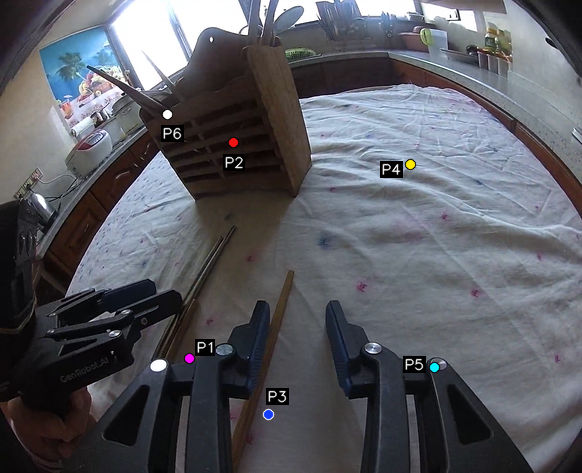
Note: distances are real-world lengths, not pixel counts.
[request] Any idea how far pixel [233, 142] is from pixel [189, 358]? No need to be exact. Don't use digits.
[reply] Seventeen centimetres.
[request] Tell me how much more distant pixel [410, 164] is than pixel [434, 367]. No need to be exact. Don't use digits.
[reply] Thirteen centimetres.
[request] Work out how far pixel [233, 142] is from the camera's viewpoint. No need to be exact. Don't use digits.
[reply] Seventeen centimetres.
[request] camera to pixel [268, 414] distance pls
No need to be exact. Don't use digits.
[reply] Ten centimetres.
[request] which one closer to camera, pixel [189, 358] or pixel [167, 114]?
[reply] Pixel [189, 358].
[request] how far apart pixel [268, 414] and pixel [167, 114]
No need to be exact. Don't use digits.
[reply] Twenty-five centimetres.
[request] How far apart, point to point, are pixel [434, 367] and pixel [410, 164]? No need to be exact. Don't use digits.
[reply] Nineteen centimetres.
